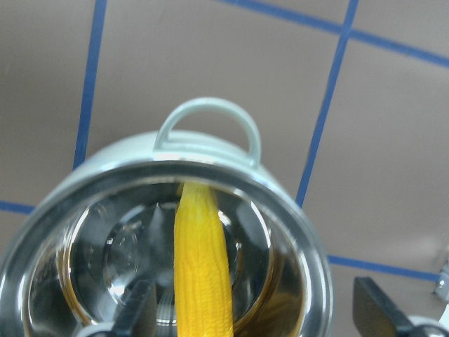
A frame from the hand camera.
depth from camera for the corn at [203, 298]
10.4 inches
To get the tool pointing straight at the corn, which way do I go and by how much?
Left 1.2 inches, down 2.3 inches
